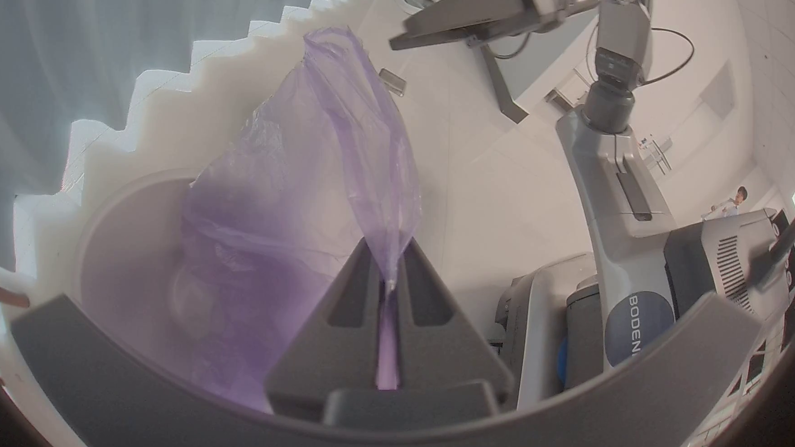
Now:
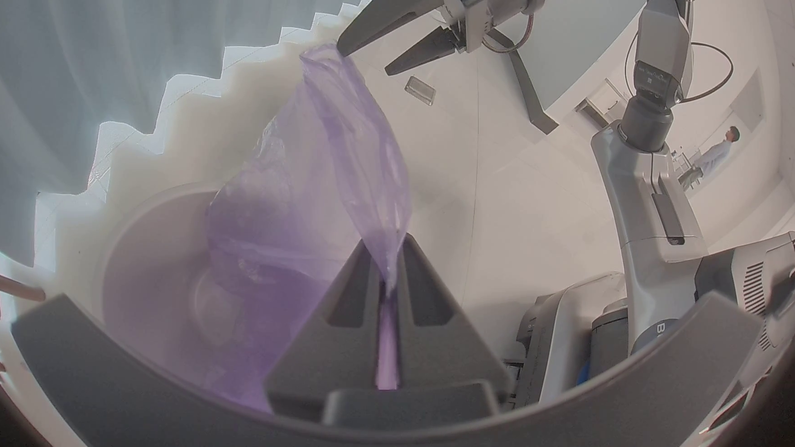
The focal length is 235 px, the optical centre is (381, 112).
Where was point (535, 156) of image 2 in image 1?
[506, 144]
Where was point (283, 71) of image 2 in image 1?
[254, 65]
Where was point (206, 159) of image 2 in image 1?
[178, 155]
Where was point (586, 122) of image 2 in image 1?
[554, 110]
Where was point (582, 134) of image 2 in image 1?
[550, 121]
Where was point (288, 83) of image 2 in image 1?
[258, 77]
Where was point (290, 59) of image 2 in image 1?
[261, 51]
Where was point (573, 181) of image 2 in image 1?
[544, 167]
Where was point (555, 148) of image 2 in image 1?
[527, 137]
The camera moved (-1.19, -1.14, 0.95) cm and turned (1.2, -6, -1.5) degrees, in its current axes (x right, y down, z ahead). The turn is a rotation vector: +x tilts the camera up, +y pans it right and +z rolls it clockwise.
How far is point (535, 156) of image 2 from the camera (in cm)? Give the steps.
Same point in image 1: (506, 144)
Lens distortion: too large to triangulate
Estimated depth ≈ 90.6 cm
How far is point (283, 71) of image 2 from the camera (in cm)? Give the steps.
Same point in image 1: (254, 65)
Lens distortion: too large to triangulate
Estimated depth ≈ 68.8 cm
